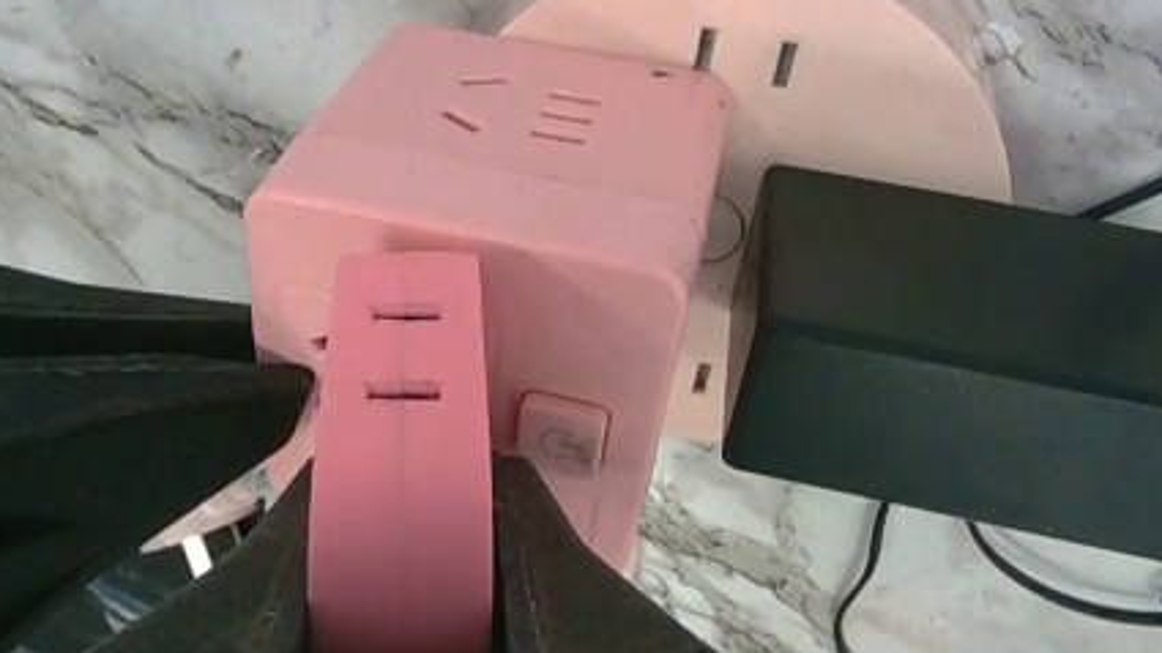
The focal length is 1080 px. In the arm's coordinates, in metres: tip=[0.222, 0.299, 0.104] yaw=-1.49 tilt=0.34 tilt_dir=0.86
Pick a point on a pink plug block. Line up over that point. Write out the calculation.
Pink plug block: pixel (400, 539)
Where the gripper would land: (560, 165)
Offset right in the image ≈ 0.007 m (measured in the arm's xy plane; from this camera angle, the point appears left of the landing spot)
Offset up in the image ≈ 0.027 m (measured in the arm's xy plane; from this camera angle, the point appears below the landing spot)
Image right, in the arm's axes = (cos(yaw), sin(yaw)) = (cos(-1.49), sin(-1.49)) = (0.081, -0.997)
Image up, in the arm's axes = (-sin(yaw), cos(yaw)) = (0.997, 0.081)
Move = offset right · image right + offset up · image up = 0.007 · (0.081, -0.997) + 0.027 · (0.997, 0.081) = (0.027, -0.005) m
Target = tip + move = (0.222, 0.299) + (0.027, -0.005) = (0.249, 0.294) m
Distance to move = √(0.027² + (-0.005)²) = 0.027 m
Lined up before moving (within 0.02 m)? 0.027 ≥ 0.02, so no
